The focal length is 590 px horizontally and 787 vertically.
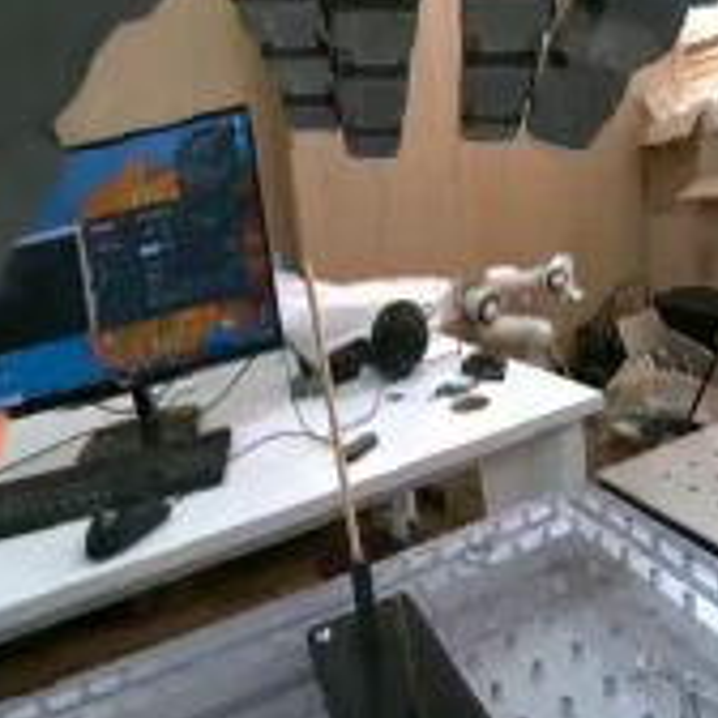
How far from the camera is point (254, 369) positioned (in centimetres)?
131.2

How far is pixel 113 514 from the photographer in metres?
0.686

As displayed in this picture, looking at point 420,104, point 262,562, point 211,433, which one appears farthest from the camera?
point 420,104

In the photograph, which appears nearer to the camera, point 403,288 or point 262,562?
point 403,288

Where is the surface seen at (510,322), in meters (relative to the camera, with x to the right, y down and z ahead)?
(0.680, -0.124, 2.665)

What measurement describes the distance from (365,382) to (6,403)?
0.614m

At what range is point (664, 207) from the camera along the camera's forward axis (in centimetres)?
308.3

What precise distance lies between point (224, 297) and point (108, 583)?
1.487 feet

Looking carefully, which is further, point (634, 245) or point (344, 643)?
point (634, 245)

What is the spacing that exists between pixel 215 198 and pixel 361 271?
1.699m

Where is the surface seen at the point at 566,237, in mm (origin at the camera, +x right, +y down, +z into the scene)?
(1064, -473, 3049)

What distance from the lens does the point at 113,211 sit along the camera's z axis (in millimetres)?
979

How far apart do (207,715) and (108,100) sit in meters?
2.485

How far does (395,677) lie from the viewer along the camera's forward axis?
1.030ft

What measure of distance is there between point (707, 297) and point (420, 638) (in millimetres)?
2528

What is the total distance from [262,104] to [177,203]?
1748mm

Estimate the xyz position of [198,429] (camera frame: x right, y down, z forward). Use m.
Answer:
(-0.280, 0.092, 1.011)

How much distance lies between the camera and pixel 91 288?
975 millimetres

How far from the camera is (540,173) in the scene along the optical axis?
295.3 centimetres

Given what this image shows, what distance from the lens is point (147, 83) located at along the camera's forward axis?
96.13 inches

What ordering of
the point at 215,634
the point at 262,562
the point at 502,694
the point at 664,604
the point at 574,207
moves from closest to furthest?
the point at 502,694, the point at 664,604, the point at 215,634, the point at 262,562, the point at 574,207

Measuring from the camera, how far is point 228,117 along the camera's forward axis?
0.999 meters
